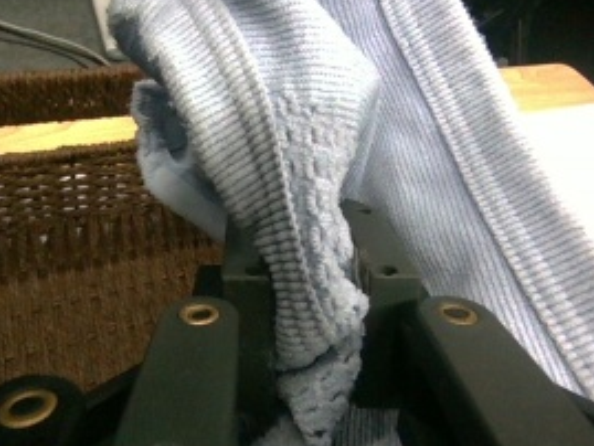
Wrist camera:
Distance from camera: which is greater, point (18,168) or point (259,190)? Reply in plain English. Farther: point (18,168)
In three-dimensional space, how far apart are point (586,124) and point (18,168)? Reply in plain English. I'd say 58.6 cm.
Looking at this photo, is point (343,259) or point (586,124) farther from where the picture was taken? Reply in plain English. Point (586,124) is further away.
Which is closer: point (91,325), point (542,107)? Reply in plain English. point (91,325)
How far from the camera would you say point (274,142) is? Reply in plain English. About 8.0 cm.
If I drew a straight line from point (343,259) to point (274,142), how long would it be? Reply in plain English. Roughly 2.3 cm in a straight line.
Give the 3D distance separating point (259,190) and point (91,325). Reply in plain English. Best guess: 22.5 cm.
